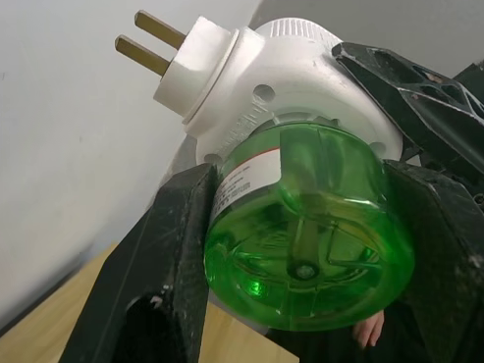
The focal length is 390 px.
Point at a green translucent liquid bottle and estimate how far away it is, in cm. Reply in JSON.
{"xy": [308, 250], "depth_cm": 7.9}
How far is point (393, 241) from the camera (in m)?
0.07
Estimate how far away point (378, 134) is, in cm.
10.3
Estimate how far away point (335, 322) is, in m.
0.09
